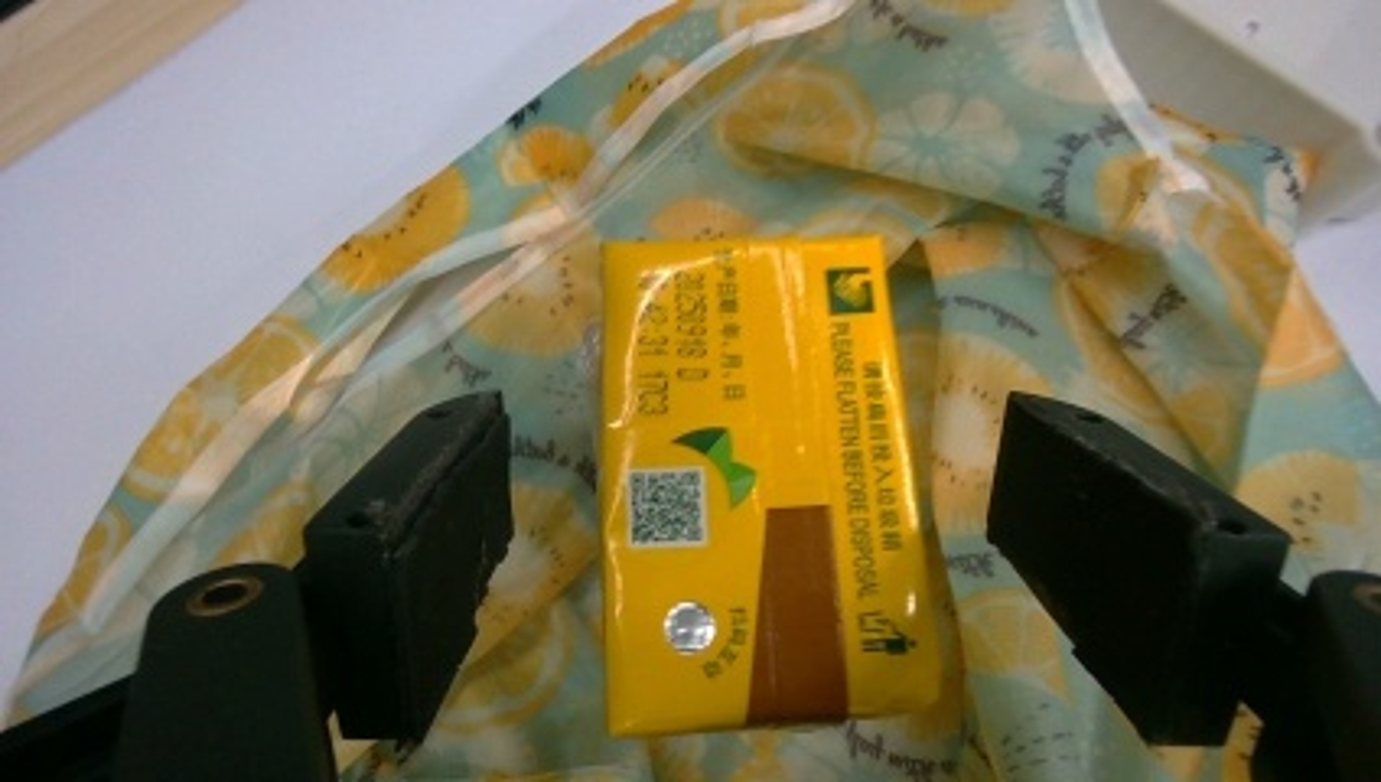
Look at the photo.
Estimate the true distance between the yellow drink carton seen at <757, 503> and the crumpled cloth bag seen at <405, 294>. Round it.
13 centimetres
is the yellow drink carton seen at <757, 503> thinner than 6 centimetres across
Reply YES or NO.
YES
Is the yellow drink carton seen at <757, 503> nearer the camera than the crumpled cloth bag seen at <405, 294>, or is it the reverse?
the yellow drink carton
